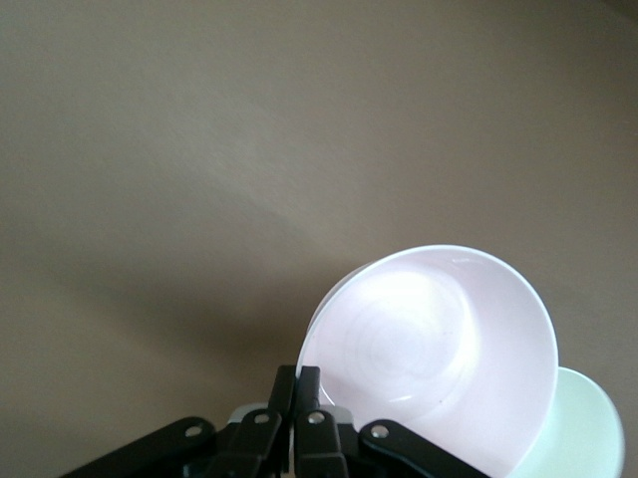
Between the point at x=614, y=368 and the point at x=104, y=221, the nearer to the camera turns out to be the point at x=104, y=221.
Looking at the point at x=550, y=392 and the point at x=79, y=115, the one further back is the point at x=79, y=115.
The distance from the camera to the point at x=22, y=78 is 235 millimetres.
